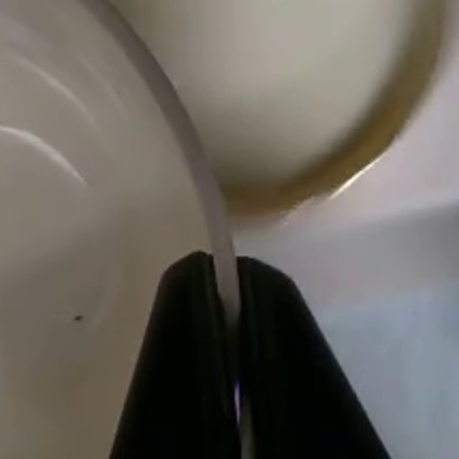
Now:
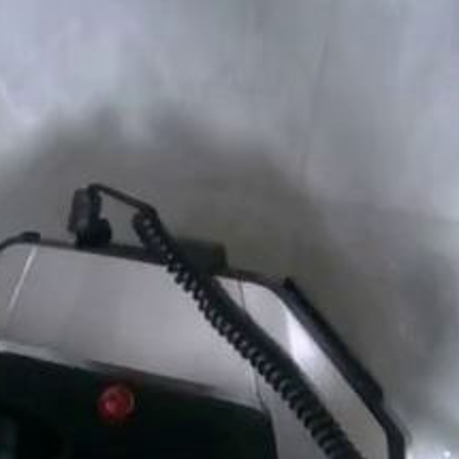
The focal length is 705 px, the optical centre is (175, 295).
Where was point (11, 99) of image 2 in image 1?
out of view
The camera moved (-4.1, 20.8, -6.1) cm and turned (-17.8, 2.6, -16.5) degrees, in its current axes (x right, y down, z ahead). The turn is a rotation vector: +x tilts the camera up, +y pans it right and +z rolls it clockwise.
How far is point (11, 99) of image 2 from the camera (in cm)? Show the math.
Same point in image 1: out of view, so can't triangulate
Depth by eye: about 83.0 cm
